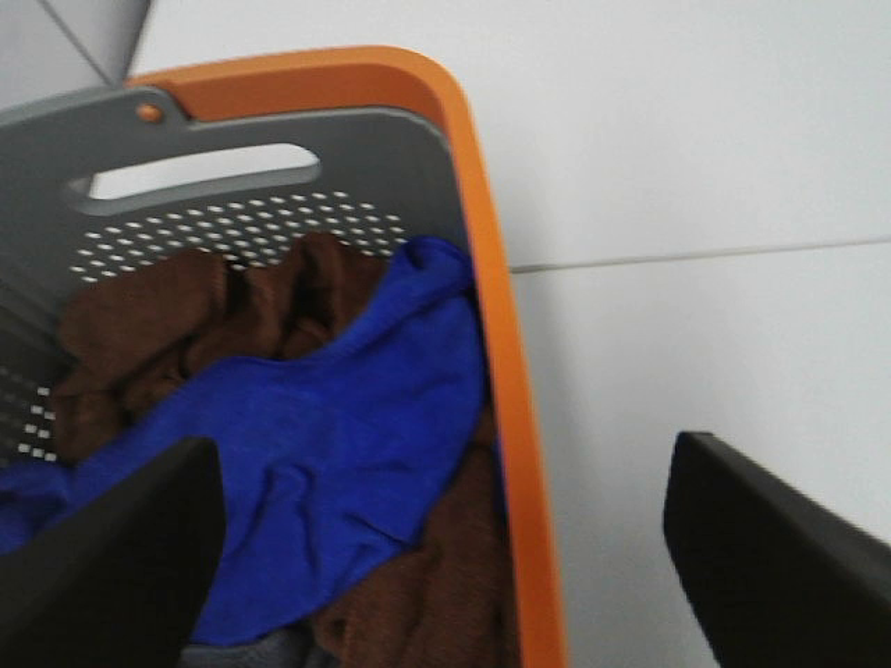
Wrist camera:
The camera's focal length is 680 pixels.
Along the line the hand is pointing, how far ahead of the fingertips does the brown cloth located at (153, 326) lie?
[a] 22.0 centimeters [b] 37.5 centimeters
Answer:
a
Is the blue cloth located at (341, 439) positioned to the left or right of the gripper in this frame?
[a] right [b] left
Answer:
b
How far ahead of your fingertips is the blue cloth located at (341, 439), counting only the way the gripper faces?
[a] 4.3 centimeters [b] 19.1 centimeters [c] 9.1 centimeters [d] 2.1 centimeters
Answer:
b
